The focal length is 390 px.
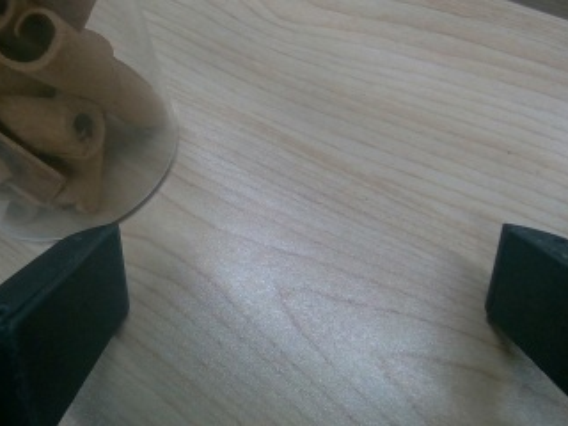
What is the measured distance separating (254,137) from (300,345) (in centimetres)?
6.4

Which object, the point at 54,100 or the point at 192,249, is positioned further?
the point at 192,249

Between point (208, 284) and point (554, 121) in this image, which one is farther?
point (554, 121)

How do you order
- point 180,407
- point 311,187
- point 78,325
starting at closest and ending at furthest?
1. point 78,325
2. point 180,407
3. point 311,187

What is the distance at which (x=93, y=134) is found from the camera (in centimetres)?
8.8

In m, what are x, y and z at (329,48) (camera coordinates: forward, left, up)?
(0.140, -0.016, 0.060)

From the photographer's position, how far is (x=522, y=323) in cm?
7.7

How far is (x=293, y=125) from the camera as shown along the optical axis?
124mm

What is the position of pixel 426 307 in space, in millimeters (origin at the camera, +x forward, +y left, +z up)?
(98, -36, -24)

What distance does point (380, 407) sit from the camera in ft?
0.288

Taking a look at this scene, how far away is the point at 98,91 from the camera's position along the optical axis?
0.083 meters

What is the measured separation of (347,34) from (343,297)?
9.9cm

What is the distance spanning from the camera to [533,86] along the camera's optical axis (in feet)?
0.439

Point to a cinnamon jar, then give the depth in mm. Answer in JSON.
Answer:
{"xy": [31, 114], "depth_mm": 80}

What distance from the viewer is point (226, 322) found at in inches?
3.77

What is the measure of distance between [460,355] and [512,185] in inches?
2.12

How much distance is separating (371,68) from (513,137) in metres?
0.051

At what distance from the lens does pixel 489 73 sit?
136 millimetres
